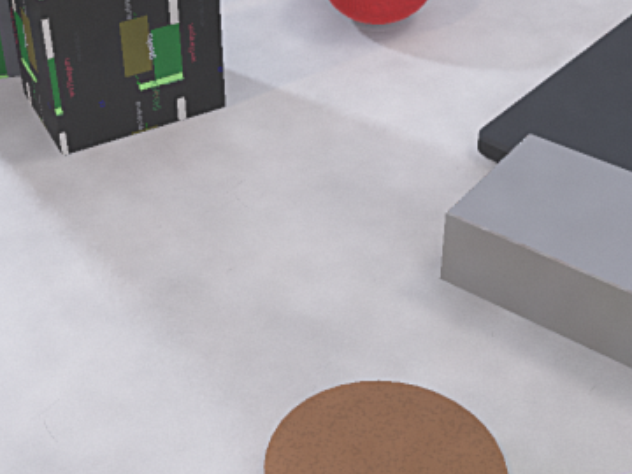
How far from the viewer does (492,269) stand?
51.8 centimetres

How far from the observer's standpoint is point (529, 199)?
0.522m

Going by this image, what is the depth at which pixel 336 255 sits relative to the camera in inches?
21.73

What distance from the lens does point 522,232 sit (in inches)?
19.92

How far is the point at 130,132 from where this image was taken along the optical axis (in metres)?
0.619

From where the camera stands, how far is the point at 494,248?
510 millimetres

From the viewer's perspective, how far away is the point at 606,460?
46.7 cm
